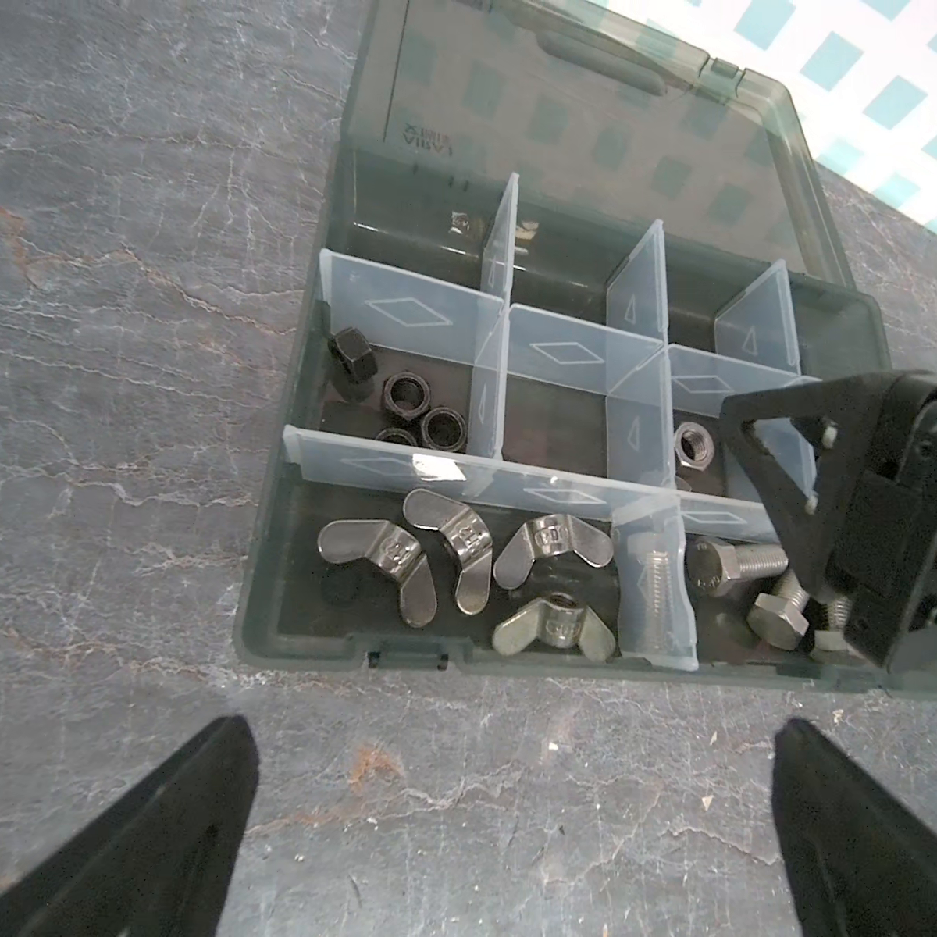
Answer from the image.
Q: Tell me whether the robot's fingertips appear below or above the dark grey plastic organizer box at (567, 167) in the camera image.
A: below
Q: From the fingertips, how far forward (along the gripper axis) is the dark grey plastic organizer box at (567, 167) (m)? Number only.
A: 0.300
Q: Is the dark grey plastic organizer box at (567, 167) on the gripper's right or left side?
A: right
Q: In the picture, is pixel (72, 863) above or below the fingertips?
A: below
